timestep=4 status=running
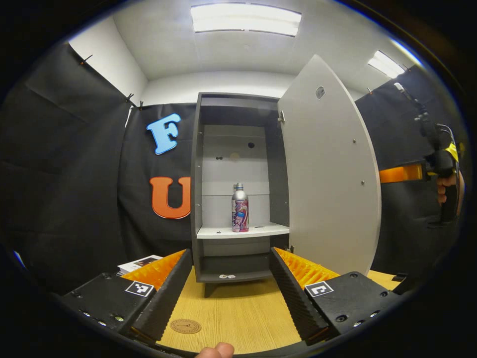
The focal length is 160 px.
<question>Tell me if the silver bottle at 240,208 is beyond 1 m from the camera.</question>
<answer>Nope</answer>
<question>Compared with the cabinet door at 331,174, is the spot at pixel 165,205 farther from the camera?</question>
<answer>Yep</answer>
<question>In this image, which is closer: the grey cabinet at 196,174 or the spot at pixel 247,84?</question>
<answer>That's the grey cabinet at 196,174.</answer>
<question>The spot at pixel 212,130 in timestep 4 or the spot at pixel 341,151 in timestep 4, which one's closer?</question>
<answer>The spot at pixel 341,151 in timestep 4 is closer.</answer>
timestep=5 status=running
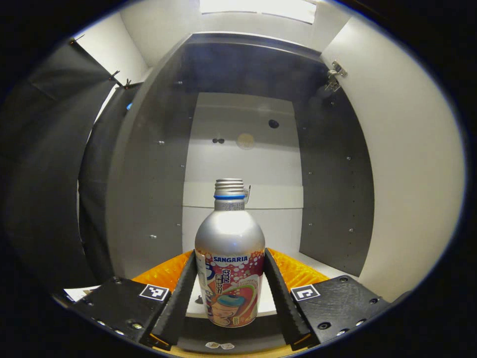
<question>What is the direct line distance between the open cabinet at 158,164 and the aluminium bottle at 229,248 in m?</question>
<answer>Somewhere around 0.189 m.</answer>
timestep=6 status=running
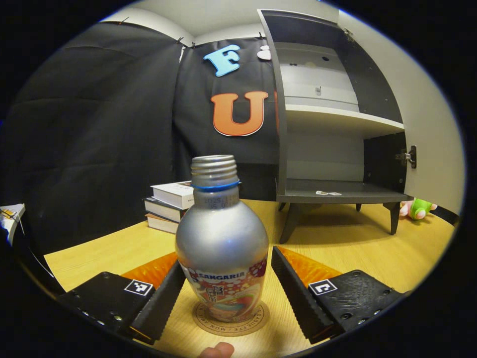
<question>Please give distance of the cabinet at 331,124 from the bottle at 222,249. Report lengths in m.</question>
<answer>I'd say 0.405 m.</answer>
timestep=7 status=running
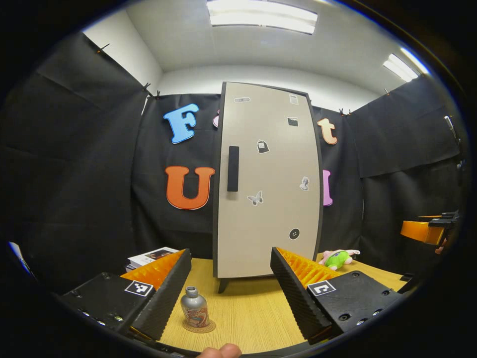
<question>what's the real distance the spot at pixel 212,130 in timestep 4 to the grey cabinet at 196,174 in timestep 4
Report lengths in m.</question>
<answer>Roughly 0.420 m.</answer>
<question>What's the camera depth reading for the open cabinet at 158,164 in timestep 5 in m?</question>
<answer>Looks like 0.223 m.</answer>
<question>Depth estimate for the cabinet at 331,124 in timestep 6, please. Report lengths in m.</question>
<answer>The depth is 0.334 m.</answer>
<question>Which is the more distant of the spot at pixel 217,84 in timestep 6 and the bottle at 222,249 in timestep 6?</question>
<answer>The spot at pixel 217,84 in timestep 6 is farther.</answer>
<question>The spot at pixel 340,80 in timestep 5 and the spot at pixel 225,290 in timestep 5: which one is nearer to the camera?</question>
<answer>The spot at pixel 225,290 in timestep 5.</answer>
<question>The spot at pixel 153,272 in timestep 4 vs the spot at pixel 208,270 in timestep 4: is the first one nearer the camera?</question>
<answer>Yep</answer>
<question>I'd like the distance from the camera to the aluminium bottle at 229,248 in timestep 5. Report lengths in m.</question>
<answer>Its depth is about 0.100 m.</answer>
